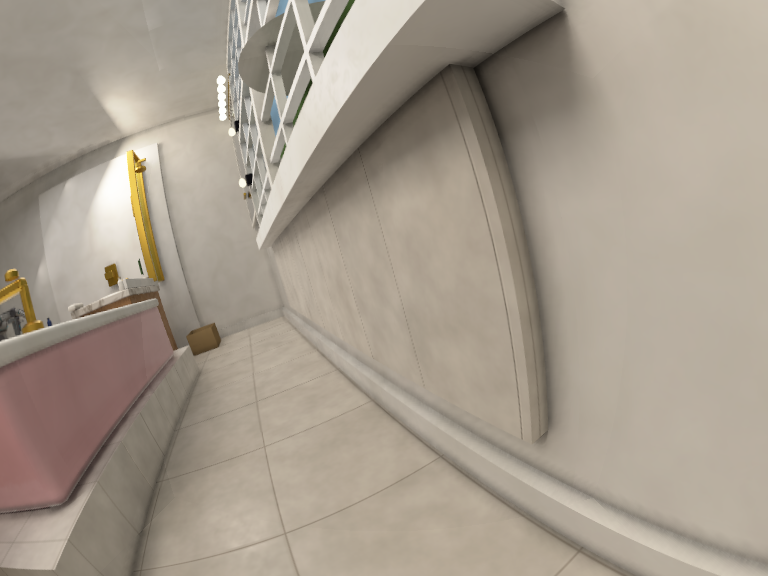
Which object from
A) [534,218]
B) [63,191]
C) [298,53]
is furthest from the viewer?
[63,191]

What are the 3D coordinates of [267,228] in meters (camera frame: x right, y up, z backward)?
(-0.620, 0.316, -1.549)

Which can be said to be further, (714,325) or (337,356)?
(337,356)

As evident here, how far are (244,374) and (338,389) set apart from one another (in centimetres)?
86.9

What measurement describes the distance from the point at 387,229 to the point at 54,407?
104.7 centimetres

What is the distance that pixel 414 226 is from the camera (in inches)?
20.60

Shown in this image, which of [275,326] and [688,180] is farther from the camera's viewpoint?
[275,326]

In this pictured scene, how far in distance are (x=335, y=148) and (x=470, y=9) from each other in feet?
1.339

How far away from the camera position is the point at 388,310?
29.05 inches

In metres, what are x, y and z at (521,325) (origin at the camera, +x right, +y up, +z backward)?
(0.179, -0.049, -0.374)

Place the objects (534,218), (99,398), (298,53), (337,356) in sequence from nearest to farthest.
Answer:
(534,218)
(99,398)
(298,53)
(337,356)

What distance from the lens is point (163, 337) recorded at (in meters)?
1.732

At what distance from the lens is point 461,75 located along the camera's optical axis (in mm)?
324

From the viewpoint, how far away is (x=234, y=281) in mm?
3350

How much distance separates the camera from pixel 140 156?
2.679 meters

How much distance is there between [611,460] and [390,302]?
55.2 cm

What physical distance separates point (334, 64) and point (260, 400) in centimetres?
143.4

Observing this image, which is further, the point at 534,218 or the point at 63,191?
the point at 63,191

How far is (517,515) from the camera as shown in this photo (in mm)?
466

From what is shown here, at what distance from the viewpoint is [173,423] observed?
1208mm

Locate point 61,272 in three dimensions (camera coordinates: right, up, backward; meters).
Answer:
(-3.890, 0.187, -2.275)

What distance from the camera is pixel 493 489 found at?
55.6 centimetres

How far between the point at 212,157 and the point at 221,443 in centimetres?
338.0
